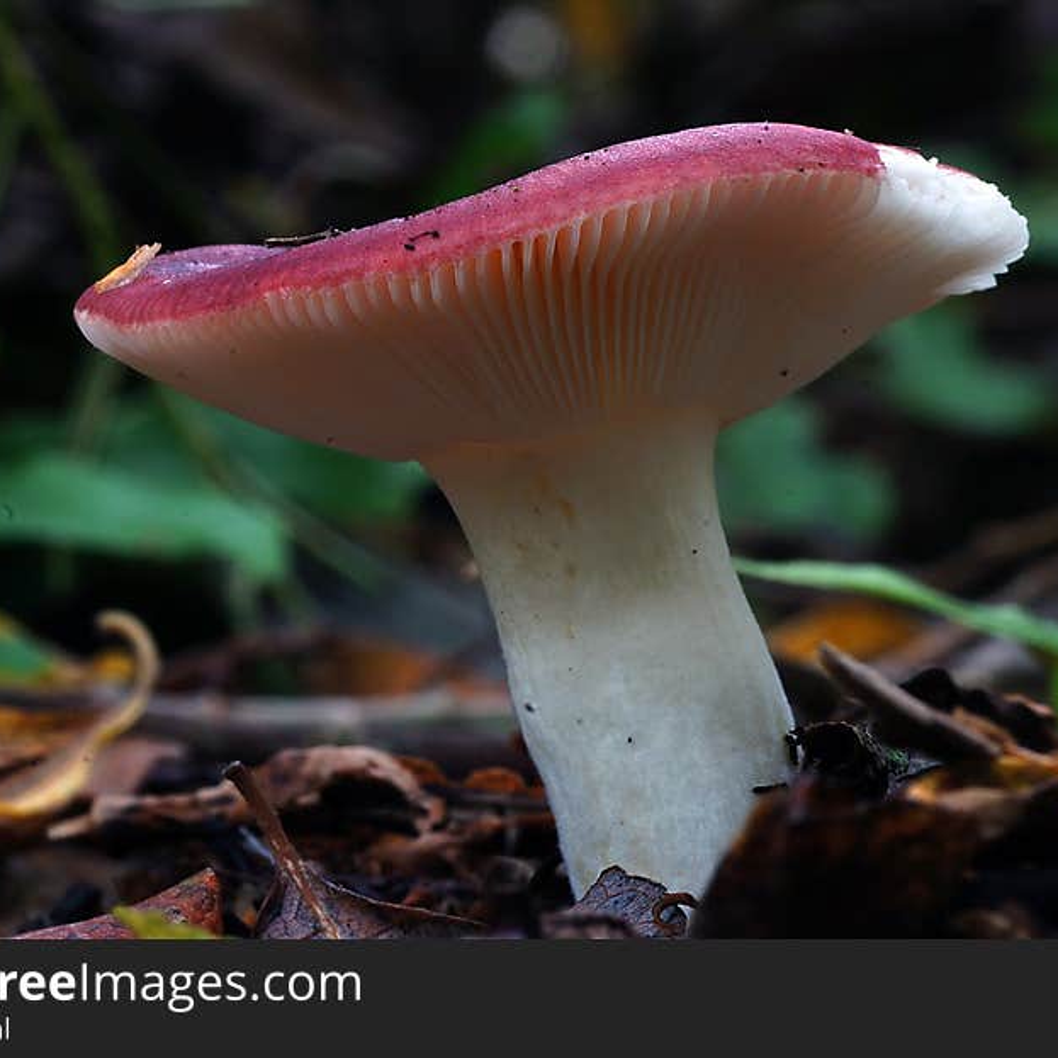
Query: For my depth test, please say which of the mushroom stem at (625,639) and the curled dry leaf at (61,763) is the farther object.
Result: the curled dry leaf
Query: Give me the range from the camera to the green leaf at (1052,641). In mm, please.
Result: 205 mm
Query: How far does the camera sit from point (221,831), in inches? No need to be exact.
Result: 8 in
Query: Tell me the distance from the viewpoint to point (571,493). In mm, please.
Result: 177 mm
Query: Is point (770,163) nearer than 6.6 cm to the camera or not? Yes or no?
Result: no
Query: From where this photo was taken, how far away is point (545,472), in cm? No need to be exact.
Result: 18 cm
